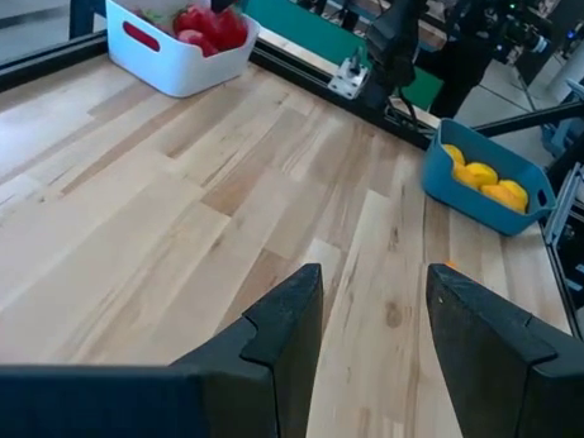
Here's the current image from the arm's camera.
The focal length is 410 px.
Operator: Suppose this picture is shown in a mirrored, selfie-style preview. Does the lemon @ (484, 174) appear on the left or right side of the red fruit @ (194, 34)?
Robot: left
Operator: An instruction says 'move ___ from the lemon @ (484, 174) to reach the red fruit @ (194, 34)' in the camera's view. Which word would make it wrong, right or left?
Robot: right
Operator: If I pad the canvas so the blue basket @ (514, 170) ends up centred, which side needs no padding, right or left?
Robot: left
